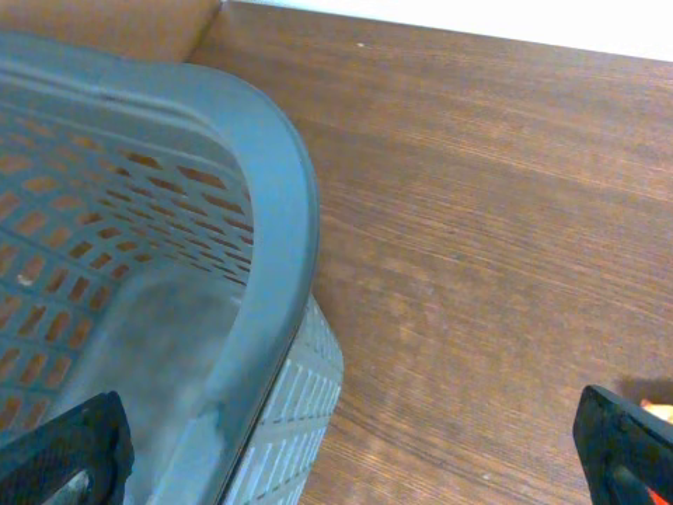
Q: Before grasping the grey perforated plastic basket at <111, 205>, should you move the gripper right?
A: No.
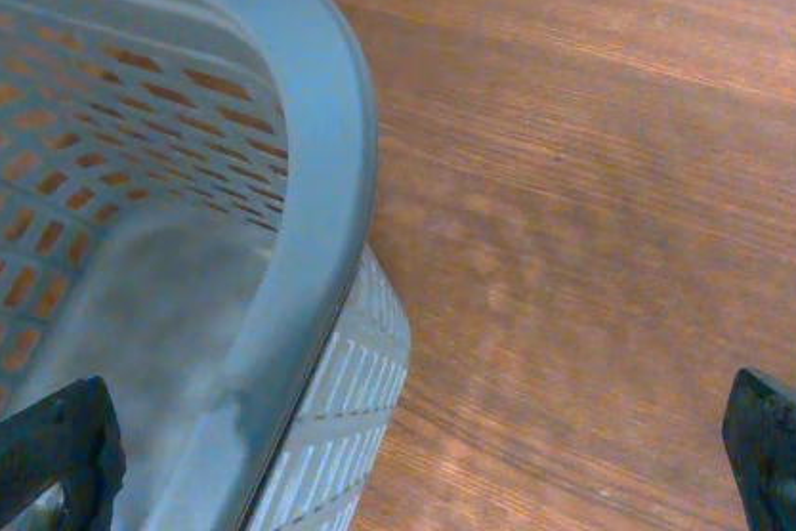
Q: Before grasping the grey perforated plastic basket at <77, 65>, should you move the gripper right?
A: No.
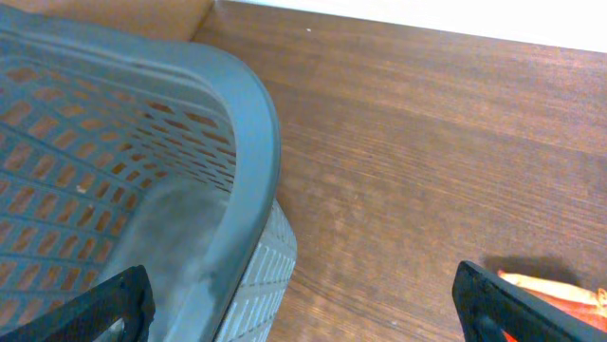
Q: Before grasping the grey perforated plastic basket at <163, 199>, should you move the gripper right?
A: No.
